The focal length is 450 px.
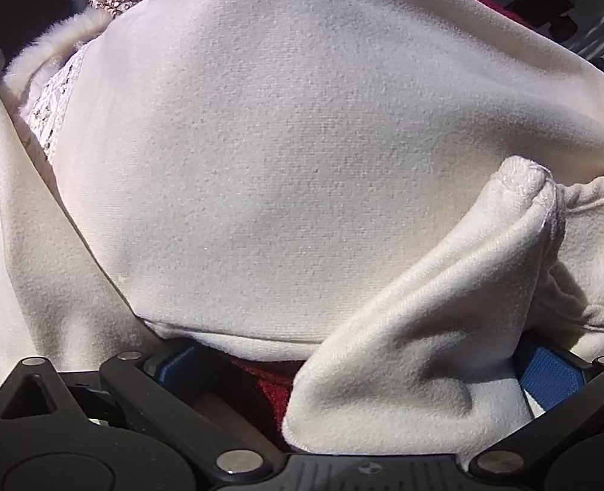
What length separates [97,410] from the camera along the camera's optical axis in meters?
0.091

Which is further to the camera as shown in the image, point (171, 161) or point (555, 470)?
point (171, 161)

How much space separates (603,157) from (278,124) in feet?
0.336

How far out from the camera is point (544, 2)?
57.6 centimetres

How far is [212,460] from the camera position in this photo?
0.064 metres

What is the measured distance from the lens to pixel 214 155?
0.102m

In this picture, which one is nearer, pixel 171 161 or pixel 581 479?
pixel 581 479

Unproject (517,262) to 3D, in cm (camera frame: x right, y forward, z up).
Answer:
(4.8, 9.1, -0.4)

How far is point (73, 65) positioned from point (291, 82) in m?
0.127

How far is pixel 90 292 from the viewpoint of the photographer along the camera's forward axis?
0.120m

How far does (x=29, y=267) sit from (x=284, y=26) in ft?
0.336

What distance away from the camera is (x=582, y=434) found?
63mm

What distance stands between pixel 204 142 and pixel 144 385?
56 mm

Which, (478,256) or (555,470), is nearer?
(555,470)

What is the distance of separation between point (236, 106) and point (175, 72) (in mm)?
19

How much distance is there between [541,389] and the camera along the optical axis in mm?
101

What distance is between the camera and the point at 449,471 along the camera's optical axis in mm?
58

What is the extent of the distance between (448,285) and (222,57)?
0.074 meters

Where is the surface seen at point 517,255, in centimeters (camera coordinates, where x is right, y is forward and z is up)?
(4.7, 9.0, -0.3)

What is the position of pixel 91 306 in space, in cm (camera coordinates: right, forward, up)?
(-6.2, 12.0, -1.8)

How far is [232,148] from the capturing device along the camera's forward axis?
100 millimetres
